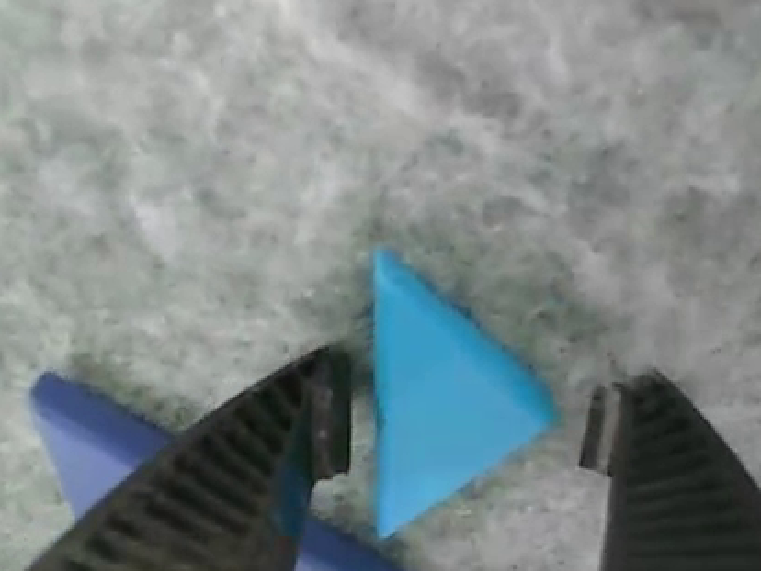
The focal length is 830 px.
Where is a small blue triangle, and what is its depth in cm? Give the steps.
Location: (458, 403)
Opposite edges: (376, 393), (549, 392)
Size in the image = √((549 - 376)² + (393 - 392)²) = 173 px
Actual size ≈ 2.4 cm
Distance from the camera = focal length × actual size / size in the image = 830 × 2.4 / 173 = 11.5 cm
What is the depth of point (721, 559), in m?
0.09
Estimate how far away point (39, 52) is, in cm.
9.9
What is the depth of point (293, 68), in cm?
9.8
